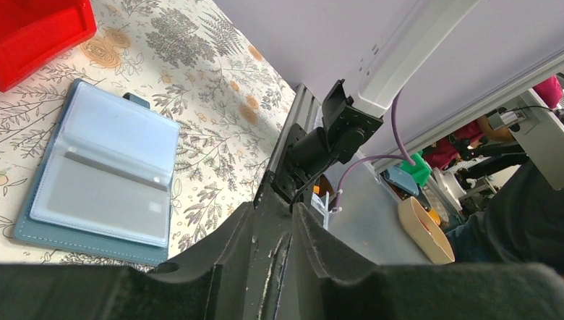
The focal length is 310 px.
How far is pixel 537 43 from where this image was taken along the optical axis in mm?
658

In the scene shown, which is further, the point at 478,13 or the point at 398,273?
the point at 478,13

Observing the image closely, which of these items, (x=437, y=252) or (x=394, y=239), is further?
(x=437, y=252)

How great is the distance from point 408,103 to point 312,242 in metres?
0.744

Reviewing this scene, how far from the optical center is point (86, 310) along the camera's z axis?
0.030 metres

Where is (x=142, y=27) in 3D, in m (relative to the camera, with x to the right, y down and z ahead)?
(-0.182, -0.172, 0.403)

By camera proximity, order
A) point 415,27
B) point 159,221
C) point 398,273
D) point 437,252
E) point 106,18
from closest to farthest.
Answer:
point 398,273 < point 159,221 < point 415,27 < point 106,18 < point 437,252

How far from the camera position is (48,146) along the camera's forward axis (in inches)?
8.88

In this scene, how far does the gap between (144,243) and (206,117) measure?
20.2 centimetres

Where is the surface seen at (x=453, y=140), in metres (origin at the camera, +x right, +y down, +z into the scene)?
(0.698, -0.081, 1.268)

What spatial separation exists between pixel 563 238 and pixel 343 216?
992 millimetres

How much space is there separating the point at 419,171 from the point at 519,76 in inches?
14.69

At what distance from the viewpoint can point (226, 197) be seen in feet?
1.146

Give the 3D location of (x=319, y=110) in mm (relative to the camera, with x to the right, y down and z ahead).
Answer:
(90, -117, 743)

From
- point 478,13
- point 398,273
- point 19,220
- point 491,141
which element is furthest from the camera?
point 491,141

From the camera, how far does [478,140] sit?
4.176 feet

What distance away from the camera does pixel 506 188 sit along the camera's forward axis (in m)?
1.283

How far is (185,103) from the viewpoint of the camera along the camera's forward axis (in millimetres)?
385

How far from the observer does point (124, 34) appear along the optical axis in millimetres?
369

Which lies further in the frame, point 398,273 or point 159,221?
point 159,221

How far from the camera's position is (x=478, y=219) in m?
1.357

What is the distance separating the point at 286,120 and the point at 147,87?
285 millimetres

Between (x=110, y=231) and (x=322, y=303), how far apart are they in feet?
0.687
